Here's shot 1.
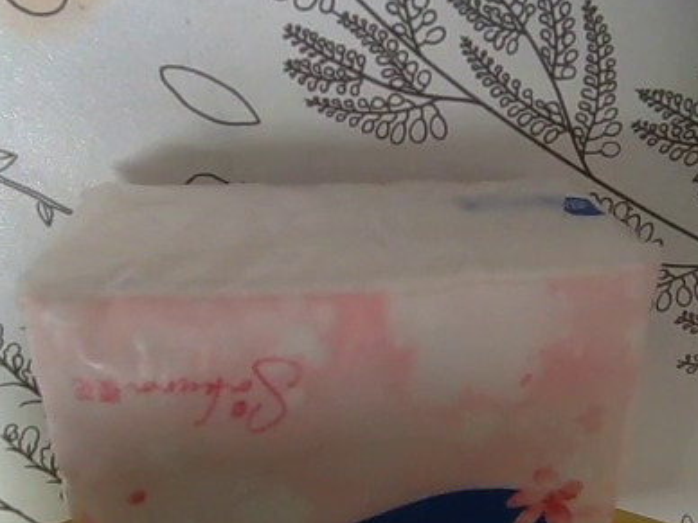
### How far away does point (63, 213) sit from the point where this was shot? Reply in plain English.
Roughly 77 mm.

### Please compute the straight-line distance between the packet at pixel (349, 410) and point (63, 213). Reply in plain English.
The distance is about 42 mm.

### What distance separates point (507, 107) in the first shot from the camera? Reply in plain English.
77 mm from the camera.

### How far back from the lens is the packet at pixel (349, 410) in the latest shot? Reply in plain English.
I'd say 56 mm.

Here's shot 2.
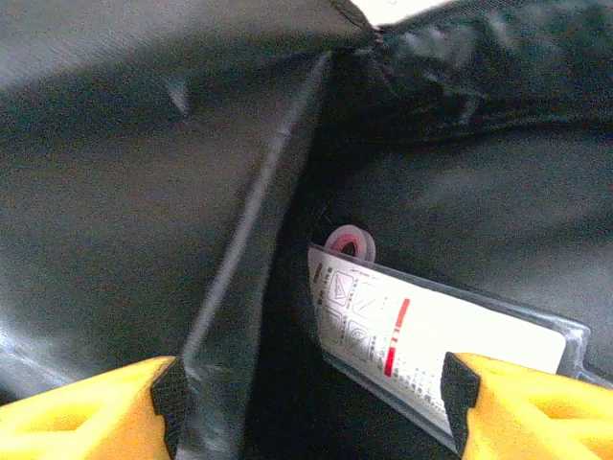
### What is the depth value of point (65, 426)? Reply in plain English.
It's 71 mm away.

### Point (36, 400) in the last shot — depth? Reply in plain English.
I'd say 69 mm.

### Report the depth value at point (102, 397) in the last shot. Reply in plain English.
Looks like 71 mm.

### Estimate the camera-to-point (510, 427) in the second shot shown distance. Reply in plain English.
Estimated at 64 mm.

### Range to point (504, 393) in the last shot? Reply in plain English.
Roughly 68 mm from the viewpoint.

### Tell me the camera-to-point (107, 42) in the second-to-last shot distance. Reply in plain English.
It's about 71 mm away.

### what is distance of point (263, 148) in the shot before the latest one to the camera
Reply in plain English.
Somewhere near 77 mm.

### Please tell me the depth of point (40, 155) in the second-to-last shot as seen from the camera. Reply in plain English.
Around 75 mm.

